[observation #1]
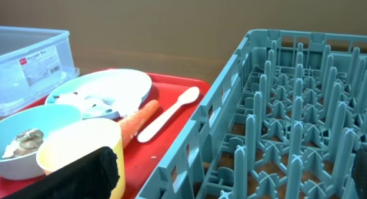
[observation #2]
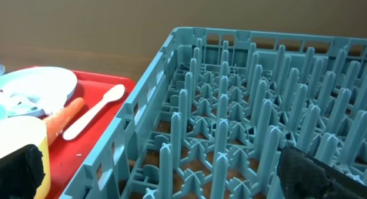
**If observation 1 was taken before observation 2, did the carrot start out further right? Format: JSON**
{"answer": "yes"}

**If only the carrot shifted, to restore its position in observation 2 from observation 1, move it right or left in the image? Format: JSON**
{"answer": "left"}

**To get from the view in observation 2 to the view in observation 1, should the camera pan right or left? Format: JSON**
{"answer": "left"}

